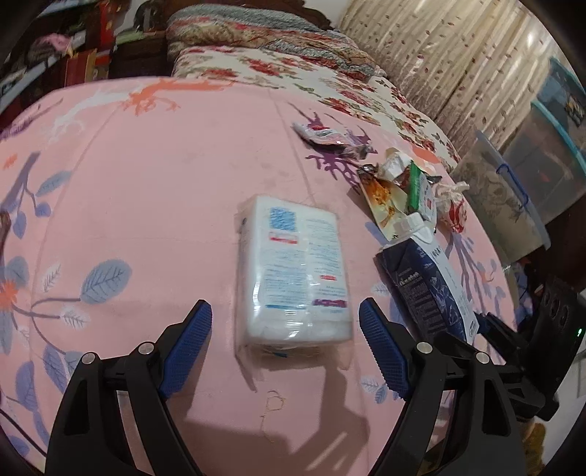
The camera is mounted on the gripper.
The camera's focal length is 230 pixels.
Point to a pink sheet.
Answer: <154, 205>
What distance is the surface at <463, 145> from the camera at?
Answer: 974 millimeters.
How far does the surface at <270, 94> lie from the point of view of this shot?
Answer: 353 millimeters.
